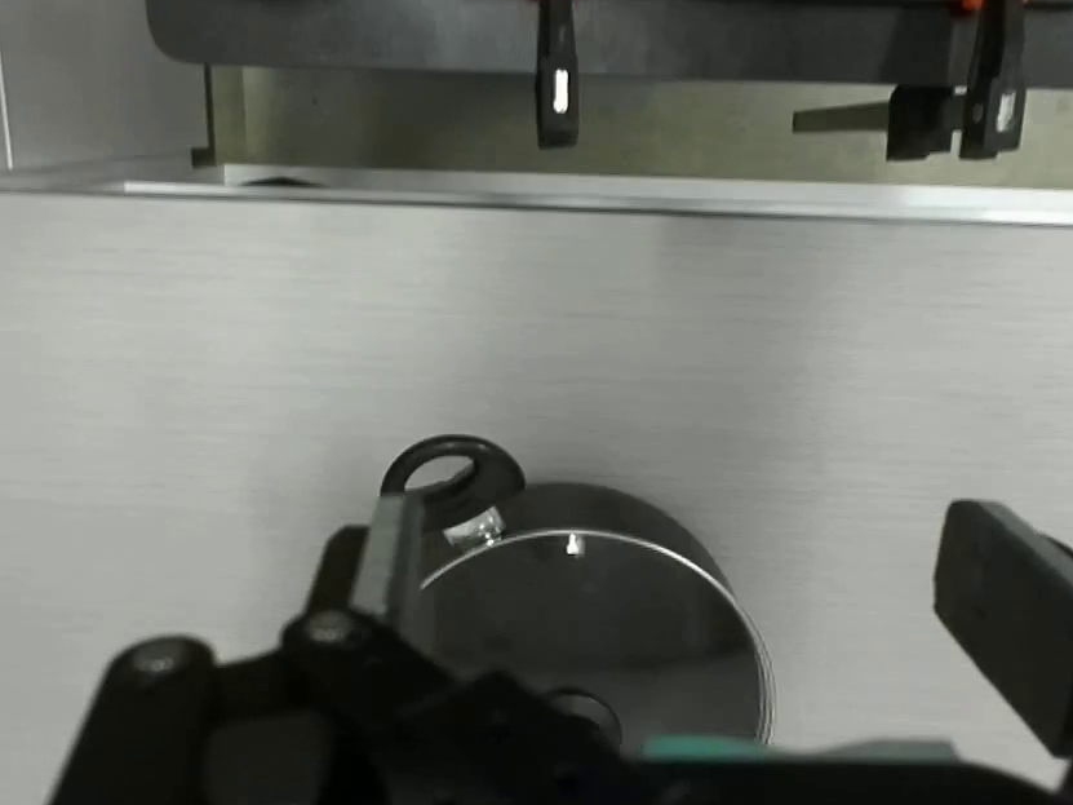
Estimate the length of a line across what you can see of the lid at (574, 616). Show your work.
Real span ~ 20.2 cm
Edges: (454, 561), (770, 707)
Apparent span = sqrt((770 - 454)**2 + (707 - 561)**2) = 348 px
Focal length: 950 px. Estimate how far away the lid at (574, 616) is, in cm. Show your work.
Distance from the camera = focal length * real span / apparent span = 950 * 20.2 / 348 = 55.1 cm
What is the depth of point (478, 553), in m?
0.546
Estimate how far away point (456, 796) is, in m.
0.089
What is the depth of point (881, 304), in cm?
60.2
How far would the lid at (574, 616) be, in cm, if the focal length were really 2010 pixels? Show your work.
Distance from the camera = focal length * real span / apparent span = 2010 * 20.2 / 348 = 116.7 cm
